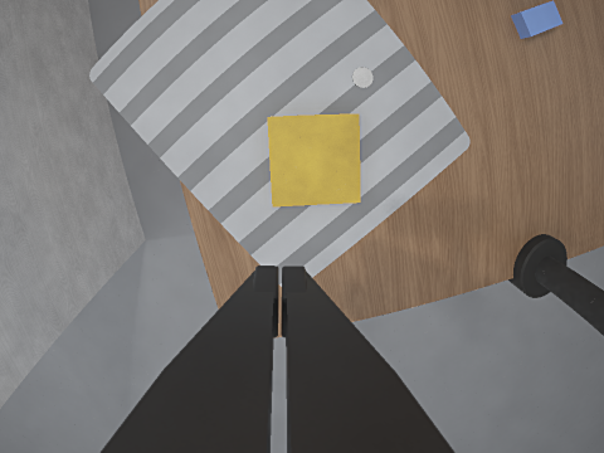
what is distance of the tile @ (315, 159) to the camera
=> 39.1 cm.
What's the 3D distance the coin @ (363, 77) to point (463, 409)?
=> 158.9 cm.
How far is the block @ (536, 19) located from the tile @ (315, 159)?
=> 33.0 cm.
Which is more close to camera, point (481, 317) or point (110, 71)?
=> Point (110, 71).
